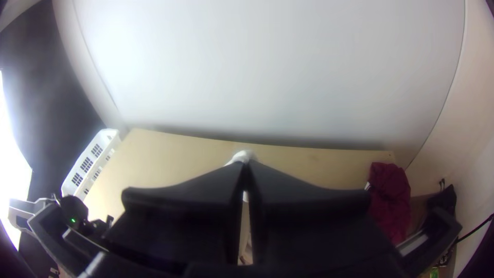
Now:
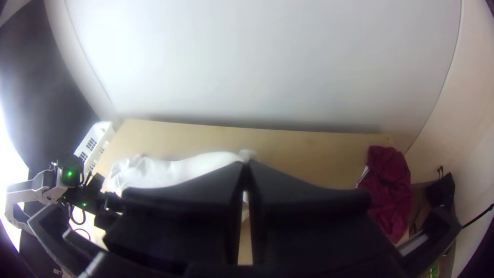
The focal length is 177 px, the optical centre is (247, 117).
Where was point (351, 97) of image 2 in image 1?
[354, 114]
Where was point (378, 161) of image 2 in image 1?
[379, 177]
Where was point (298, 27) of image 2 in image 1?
[304, 46]
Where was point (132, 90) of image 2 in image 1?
[139, 101]
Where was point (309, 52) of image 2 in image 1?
[315, 70]
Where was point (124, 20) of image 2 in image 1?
[132, 31]
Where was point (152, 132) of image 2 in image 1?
[158, 143]
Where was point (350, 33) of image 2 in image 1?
[355, 52]
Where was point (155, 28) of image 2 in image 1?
[163, 41]
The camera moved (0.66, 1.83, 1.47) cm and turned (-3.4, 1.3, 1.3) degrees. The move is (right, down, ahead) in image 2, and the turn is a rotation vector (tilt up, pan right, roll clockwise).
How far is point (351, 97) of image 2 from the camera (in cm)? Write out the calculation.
Match in image 1: (354, 114)
Lens distortion: too large to triangulate
Depth by eye ≈ 54.0 cm
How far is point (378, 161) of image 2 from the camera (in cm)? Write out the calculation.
Match in image 1: (379, 177)
Lens distortion: too large to triangulate
Depth by eye ≈ 38.5 cm
